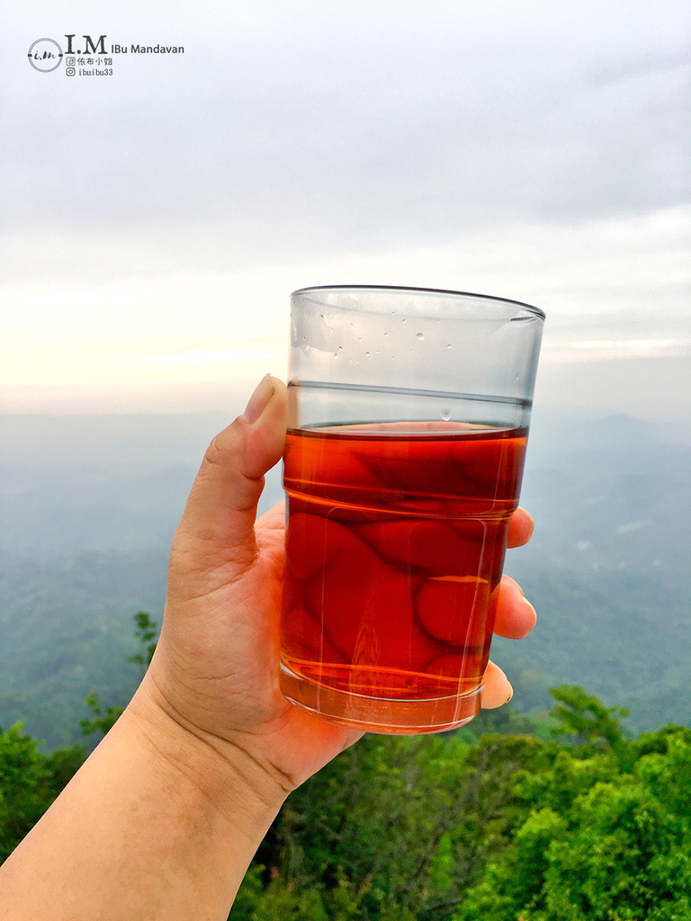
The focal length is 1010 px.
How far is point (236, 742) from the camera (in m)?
0.358
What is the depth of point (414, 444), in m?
0.281
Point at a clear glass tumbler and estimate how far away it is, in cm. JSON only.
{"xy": [399, 496], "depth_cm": 28.4}
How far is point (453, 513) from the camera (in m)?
0.288
